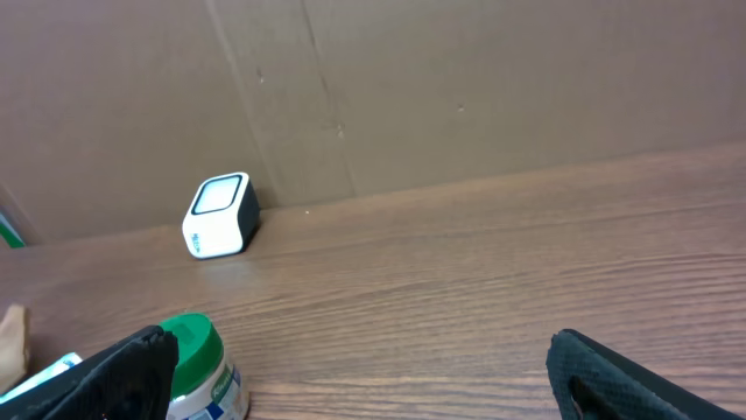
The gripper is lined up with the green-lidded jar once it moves 11 centimetres left and 16 centimetres down.
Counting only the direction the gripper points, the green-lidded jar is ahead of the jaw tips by 11 centimetres.
